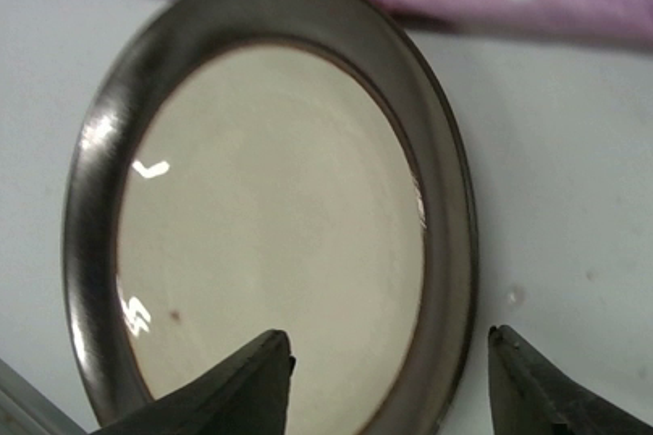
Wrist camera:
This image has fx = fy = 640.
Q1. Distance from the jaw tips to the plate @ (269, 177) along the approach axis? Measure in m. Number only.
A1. 0.121

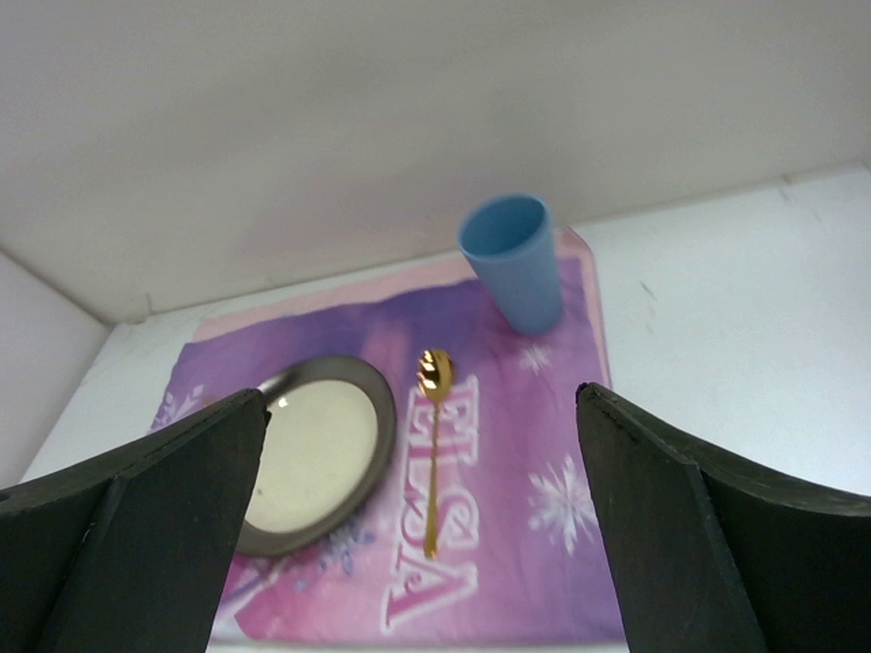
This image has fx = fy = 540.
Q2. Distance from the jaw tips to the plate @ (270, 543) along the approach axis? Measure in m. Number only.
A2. 0.083

